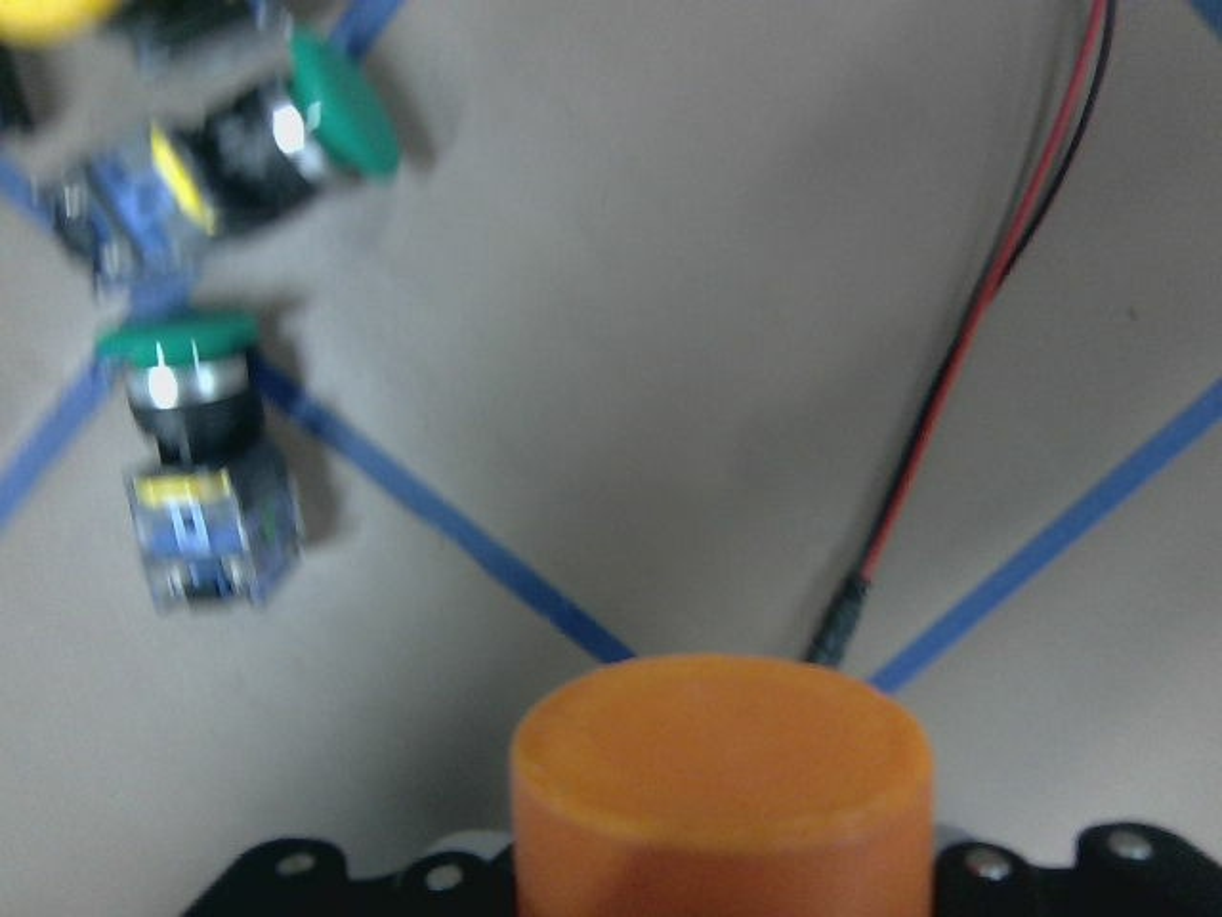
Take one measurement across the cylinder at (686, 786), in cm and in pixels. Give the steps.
Actual size ≈ 5.2 cm
Edge pixels: (512, 786), (930, 786)
Size in pixels = 930 − 512 = 418 px
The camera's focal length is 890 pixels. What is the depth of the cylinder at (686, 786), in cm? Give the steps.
Depth = focal length × actual size / size in pixels = 890 × 5.2 / 418 = 11.1 cm
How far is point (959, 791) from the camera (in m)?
0.29
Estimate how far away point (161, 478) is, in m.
0.23
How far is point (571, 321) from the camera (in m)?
0.24
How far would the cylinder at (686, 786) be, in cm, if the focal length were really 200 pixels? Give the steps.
Depth = focal length × actual size / size in pixels = 200 × 5.2 / 418 = 2.5 cm
